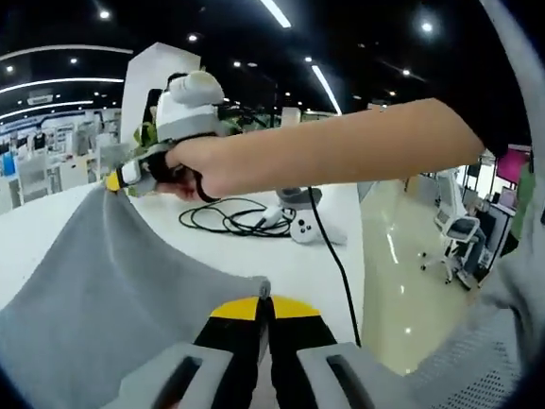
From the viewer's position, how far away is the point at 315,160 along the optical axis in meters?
0.145

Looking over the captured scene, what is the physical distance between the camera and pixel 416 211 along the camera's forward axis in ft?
11.637

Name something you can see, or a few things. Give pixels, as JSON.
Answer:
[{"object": "grey terry towel", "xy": [102, 288]}, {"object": "coiled black cable", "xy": [234, 222]}]

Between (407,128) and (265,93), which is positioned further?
(265,93)

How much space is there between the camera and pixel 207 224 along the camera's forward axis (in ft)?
1.595

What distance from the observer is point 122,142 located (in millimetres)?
2736

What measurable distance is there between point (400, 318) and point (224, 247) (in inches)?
60.55

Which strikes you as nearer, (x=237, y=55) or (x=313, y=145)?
(x=313, y=145)

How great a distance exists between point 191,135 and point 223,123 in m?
0.042

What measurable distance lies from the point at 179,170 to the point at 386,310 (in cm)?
170.0

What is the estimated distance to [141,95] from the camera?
2.359 meters

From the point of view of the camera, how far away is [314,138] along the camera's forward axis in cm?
14.1

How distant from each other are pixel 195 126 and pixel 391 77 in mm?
5060

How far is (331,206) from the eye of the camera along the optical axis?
0.735 m

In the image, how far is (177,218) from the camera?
1.619ft

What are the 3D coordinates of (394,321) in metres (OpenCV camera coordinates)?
(0.928, 0.891, 1.121)

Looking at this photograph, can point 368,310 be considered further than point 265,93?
No

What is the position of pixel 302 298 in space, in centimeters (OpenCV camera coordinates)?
(4.6, 14.4, 28.2)
